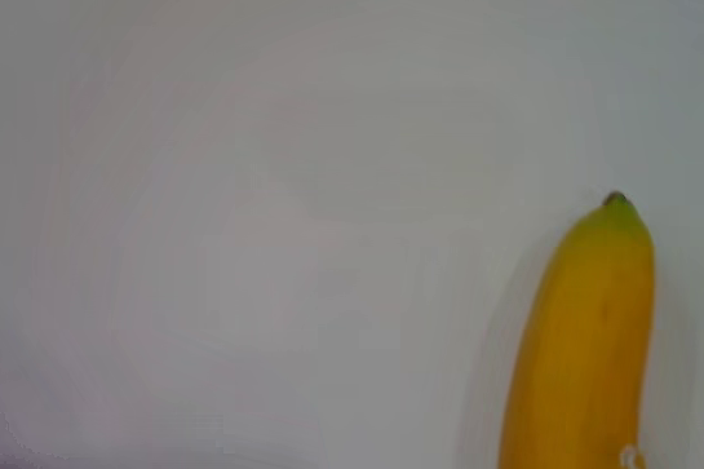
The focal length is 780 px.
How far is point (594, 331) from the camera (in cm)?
24.1
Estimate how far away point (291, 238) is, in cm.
29.5
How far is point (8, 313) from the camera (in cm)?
27.7
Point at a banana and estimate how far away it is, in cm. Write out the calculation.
Position in the image: (571, 416)
Edge pixels: (517, 361), (644, 370)
Span in the image = √((644 - 517)² + (370 - 361)²) = 127 px
Real span ≈ 3.8 cm
Depth = focal length × real span / span in the image = 780 × 3.8 / 127 = 23.3 cm
